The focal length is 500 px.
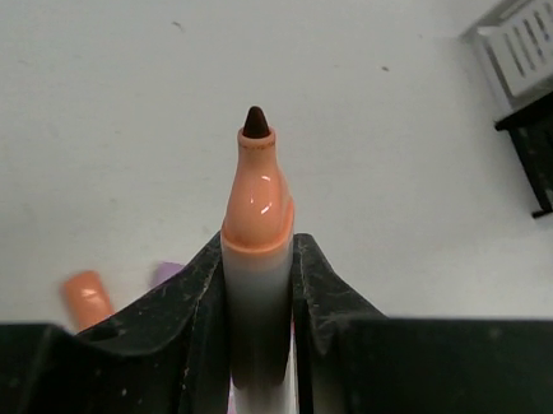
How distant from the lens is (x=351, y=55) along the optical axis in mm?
481

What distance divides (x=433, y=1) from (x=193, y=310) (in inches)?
22.12

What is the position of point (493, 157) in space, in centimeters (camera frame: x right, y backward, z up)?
(22.6, -51.3, 5.2)

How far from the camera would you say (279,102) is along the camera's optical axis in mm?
434

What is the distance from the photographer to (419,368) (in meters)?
0.03

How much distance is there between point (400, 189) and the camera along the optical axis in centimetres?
45.5

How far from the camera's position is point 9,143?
1.119 feet

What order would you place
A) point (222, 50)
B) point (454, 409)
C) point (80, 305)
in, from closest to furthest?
1. point (454, 409)
2. point (80, 305)
3. point (222, 50)

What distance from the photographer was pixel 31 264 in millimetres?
325

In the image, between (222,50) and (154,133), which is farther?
(222,50)

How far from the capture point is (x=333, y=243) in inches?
16.22

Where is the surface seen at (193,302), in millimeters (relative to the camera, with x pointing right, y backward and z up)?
(-15, -91, -17)

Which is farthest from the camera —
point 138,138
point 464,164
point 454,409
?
point 464,164

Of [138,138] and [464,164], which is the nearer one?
[138,138]

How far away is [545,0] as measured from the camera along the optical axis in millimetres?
461

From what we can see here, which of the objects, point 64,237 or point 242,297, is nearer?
point 242,297

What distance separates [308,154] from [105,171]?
0.548ft

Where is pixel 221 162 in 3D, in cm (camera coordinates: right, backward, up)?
(-4.4, -39.6, 3.6)

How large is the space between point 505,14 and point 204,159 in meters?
0.35

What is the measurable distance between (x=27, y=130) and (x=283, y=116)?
7.87 inches

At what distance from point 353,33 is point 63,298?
35.6 centimetres

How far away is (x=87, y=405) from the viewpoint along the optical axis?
0.138 feet
